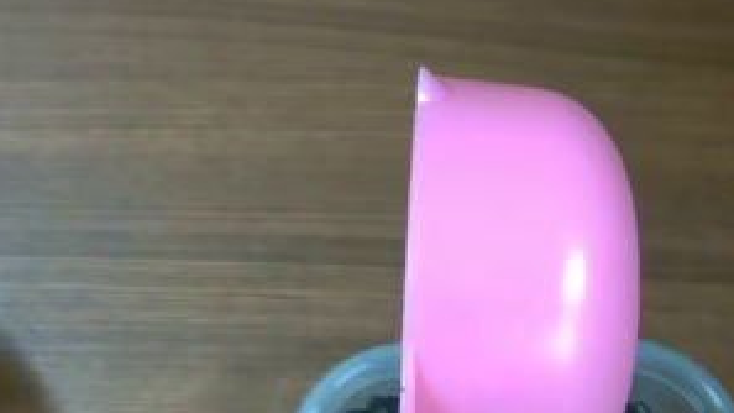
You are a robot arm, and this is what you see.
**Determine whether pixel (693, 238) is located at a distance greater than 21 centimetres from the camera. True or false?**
true

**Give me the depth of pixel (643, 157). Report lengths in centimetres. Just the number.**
39.0

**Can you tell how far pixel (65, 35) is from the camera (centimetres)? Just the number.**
42.0

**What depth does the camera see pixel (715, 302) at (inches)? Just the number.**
14.2

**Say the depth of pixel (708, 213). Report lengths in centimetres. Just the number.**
37.8

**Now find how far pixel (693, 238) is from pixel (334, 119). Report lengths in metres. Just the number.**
0.183

